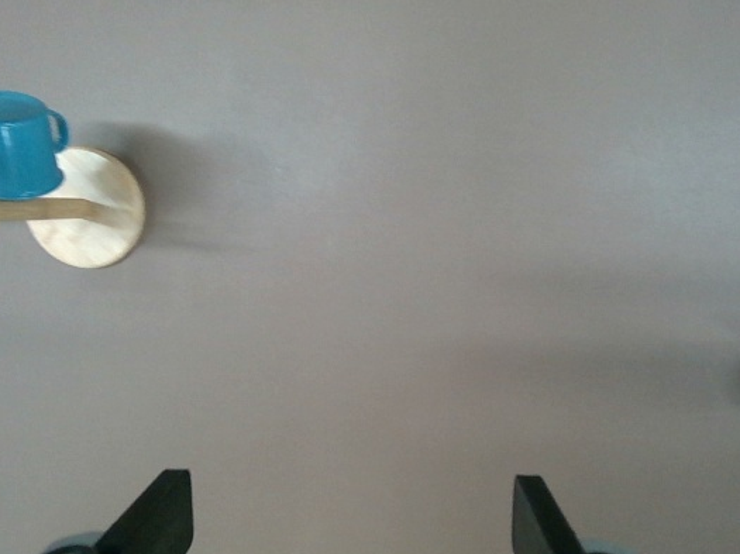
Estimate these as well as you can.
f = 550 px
[request] Operator check: the blue cup at pixel 11,137 left or right of TCP?
[1] left [2] right
[reply] [1]
[request] From the hand camera, give the blue cup at pixel 11,137's vertical offset from the gripper centerline.
[1] up by 169 millimetres [2] down by 169 millimetres
[reply] [1]
[request] Still short of the blue cup at pixel 11,137 after the jaws advance 380 millimetres straight ahead?
[1] No [2] Yes
[reply] [1]
